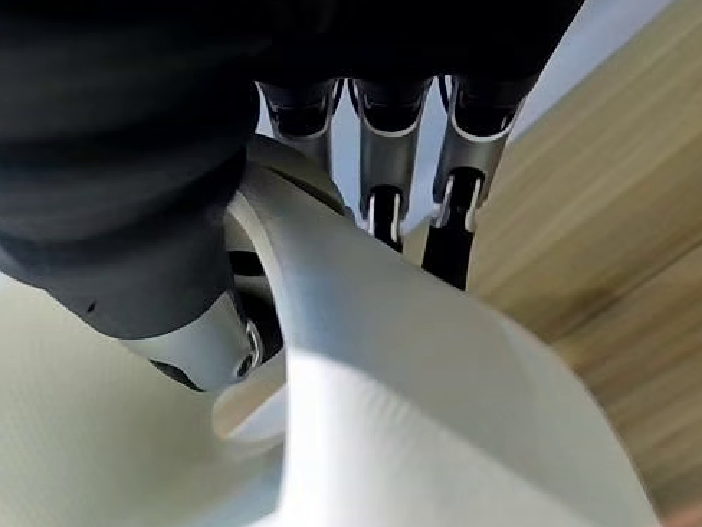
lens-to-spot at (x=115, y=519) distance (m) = 0.11
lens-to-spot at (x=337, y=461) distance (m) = 0.05
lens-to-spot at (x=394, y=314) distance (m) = 0.07
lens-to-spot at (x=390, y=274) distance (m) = 0.07
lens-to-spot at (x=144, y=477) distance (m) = 0.12
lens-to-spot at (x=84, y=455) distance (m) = 0.11
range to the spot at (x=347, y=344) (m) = 0.06
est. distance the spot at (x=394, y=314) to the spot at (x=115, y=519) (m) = 0.10
